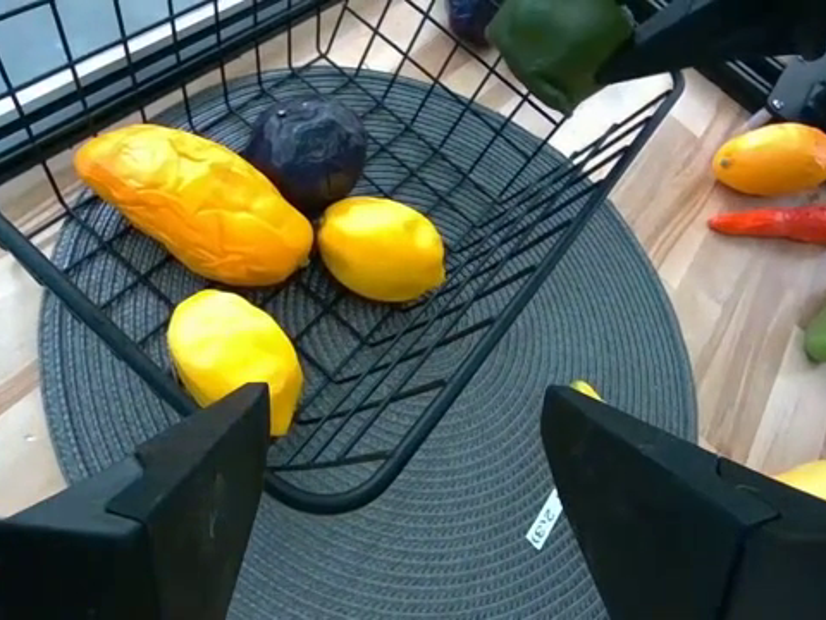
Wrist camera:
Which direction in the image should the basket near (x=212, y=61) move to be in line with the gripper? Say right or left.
right
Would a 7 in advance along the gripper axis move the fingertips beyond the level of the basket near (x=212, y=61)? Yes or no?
No
